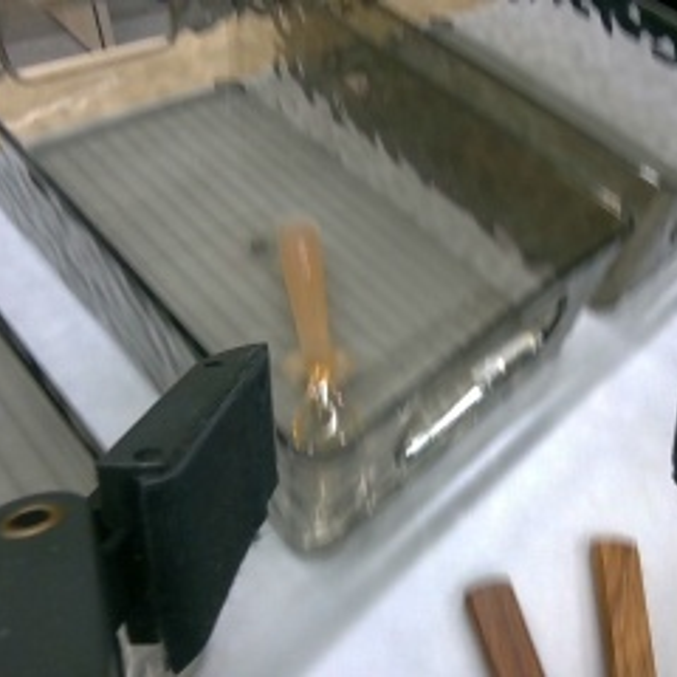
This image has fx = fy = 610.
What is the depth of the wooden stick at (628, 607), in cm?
20.8
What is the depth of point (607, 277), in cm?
28.4
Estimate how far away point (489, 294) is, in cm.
29.3
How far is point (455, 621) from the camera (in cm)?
20.1
